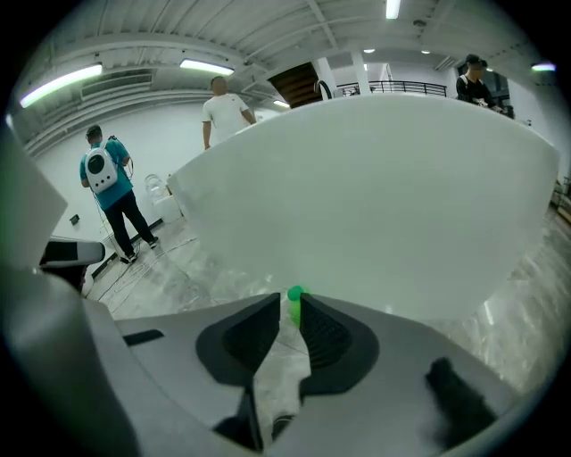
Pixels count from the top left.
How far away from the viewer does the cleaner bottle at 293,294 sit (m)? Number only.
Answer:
0.299
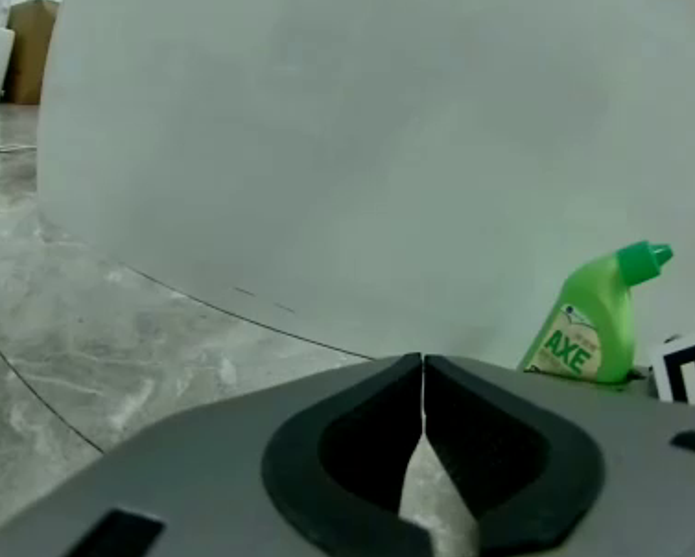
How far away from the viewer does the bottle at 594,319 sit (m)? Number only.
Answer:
0.147
